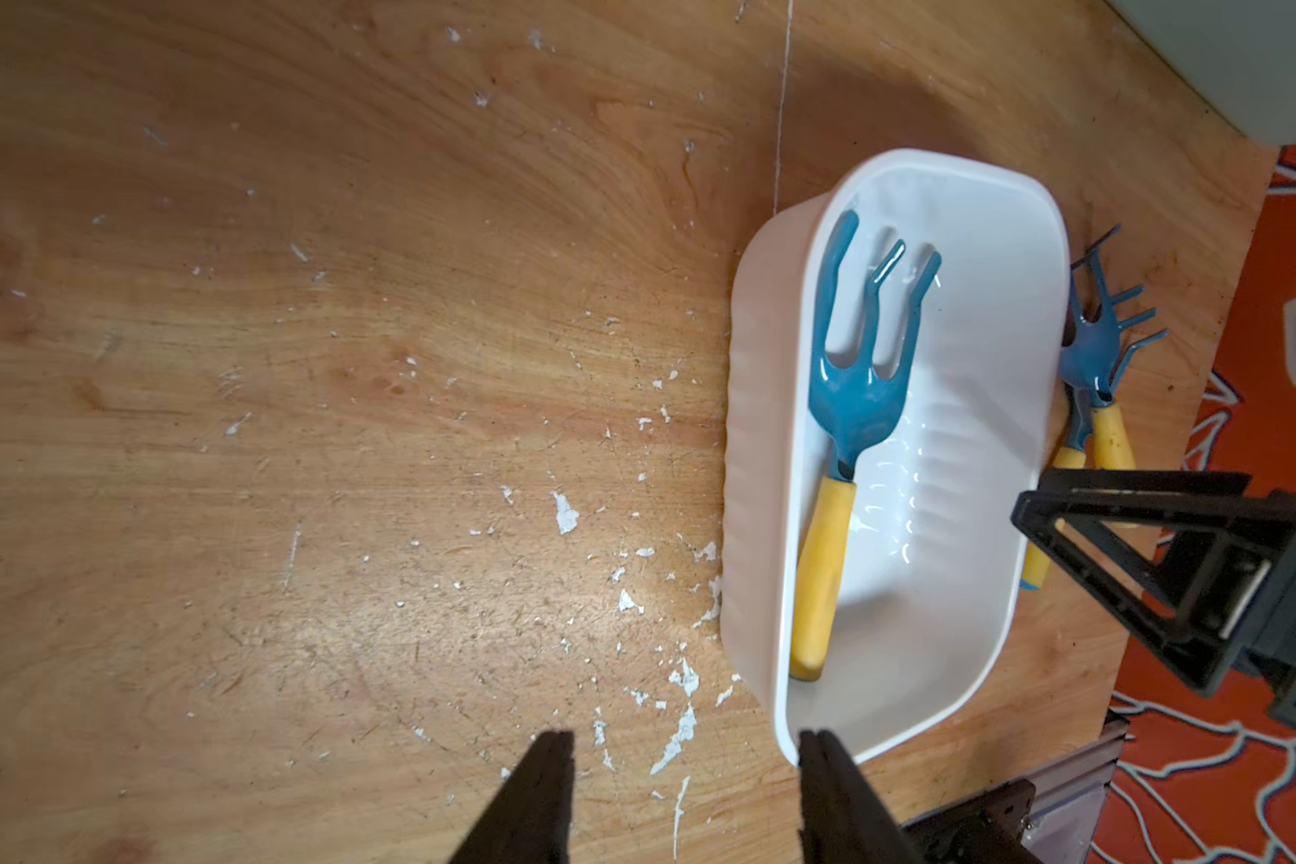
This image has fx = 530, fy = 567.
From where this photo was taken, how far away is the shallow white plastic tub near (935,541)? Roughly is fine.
That's 12 in.
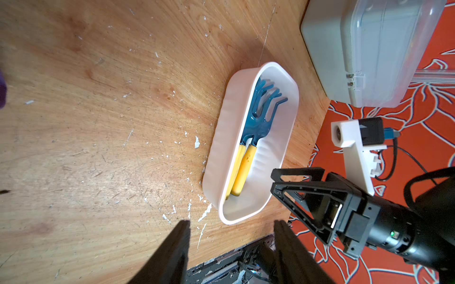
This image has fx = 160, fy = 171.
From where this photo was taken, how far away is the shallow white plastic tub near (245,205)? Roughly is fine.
That's 12 in.
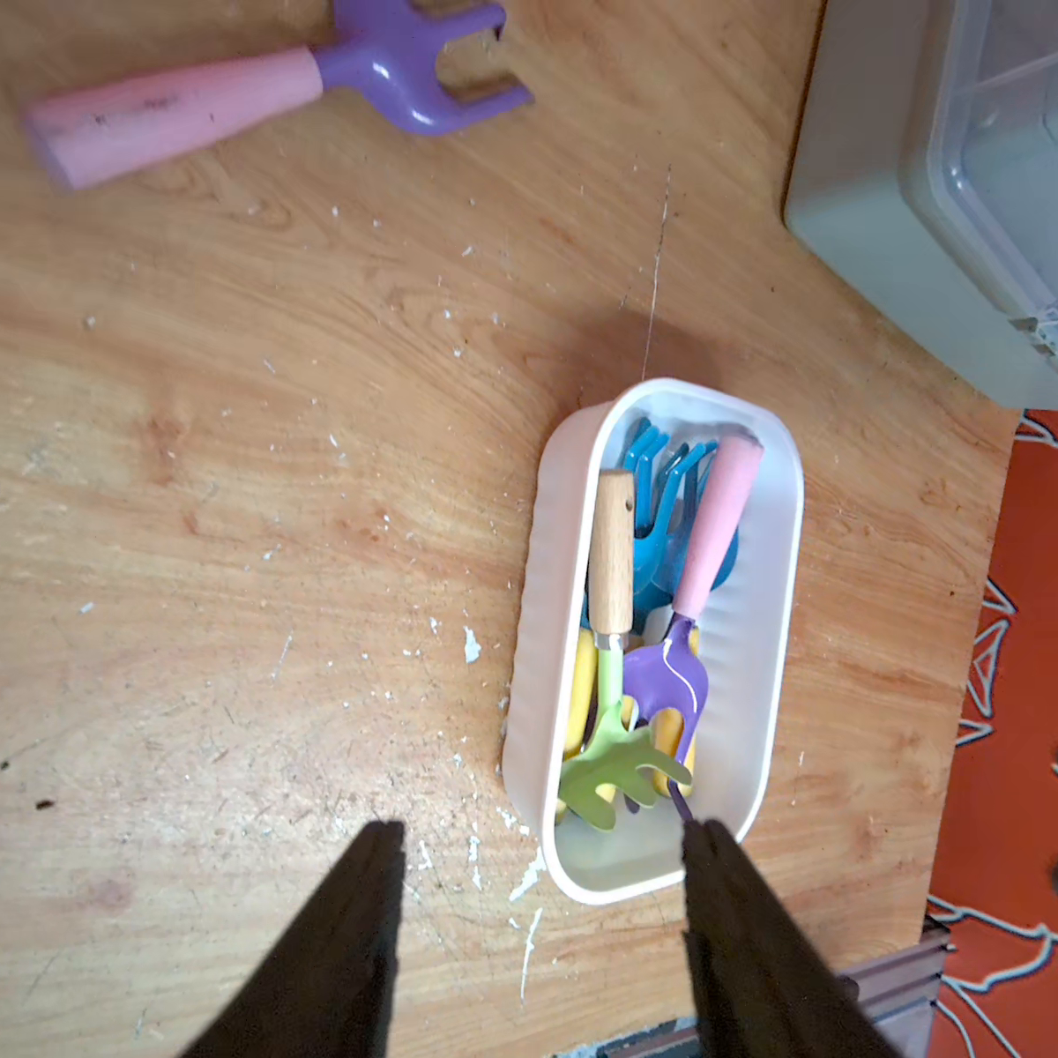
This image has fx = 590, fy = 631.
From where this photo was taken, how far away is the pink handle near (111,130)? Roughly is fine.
That's 8 in.
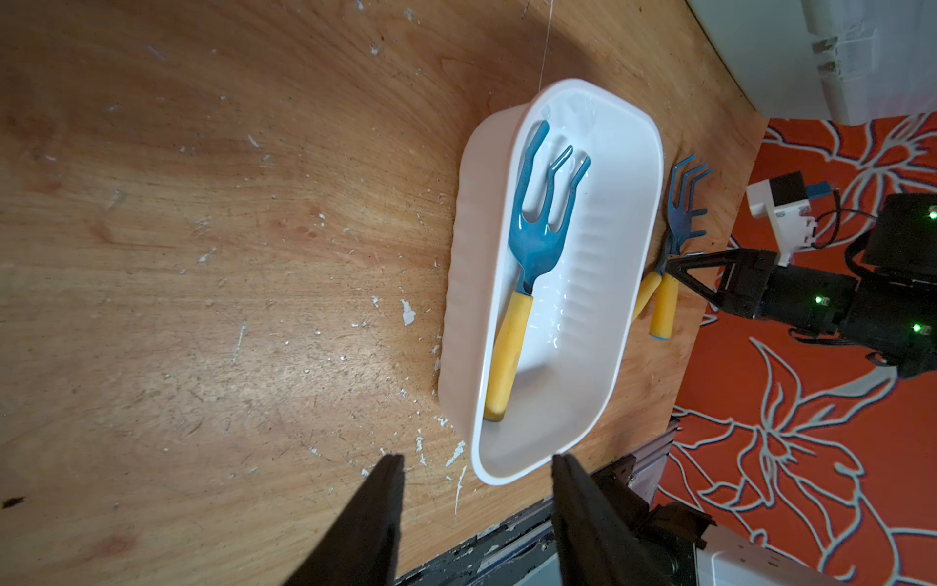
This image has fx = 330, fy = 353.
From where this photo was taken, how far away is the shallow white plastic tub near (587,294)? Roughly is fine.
That's 12 in.
